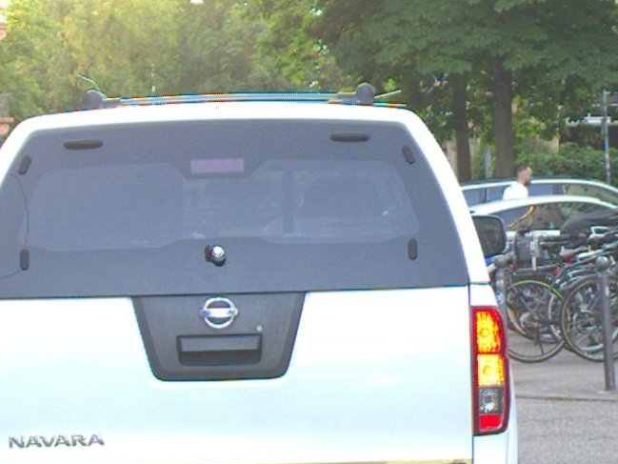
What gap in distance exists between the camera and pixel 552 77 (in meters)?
47.6

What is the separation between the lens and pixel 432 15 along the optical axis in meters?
43.7

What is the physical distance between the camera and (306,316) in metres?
9.44

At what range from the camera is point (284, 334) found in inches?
371

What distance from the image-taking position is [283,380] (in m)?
9.40

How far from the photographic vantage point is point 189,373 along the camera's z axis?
30.9 feet

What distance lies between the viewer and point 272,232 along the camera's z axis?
36.2 ft

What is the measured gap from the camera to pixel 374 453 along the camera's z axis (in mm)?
9452
